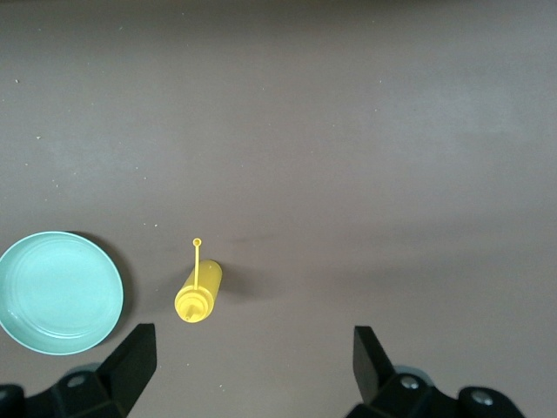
Input: Along the viewing direction, how far away is the point at (x=63, y=58), in metres? A rough figure will do.
Output: 0.51
Input: Along the viewing direction, how far away is the point at (x=362, y=51), in metres? A rough figure will do.
Output: 0.53
Input: Along the viewing direction, how far away is the point at (x=317, y=388), in metres? A rough figure will do.
Output: 0.58
Input: Along the viewing direction, how far away is the point at (x=407, y=394), in metres? A rough figure will do.
Output: 0.10
Input: Along the viewing direction, how far away is the point at (x=252, y=70), in metres? A rough figure will do.
Output: 0.53
Input: Along the viewing direction, how far away is the point at (x=450, y=174), in metres? A rough figure will do.
Output: 0.56
Input: Estimate the real-world distance between the point at (x=63, y=58) and the point at (x=252, y=70). Use metres. A rough figure will do.
Output: 0.29
Input: What is the Euclidean distance between the point at (x=450, y=174) and the point at (x=370, y=122), in metres? A rough figure will do.
Output: 0.16
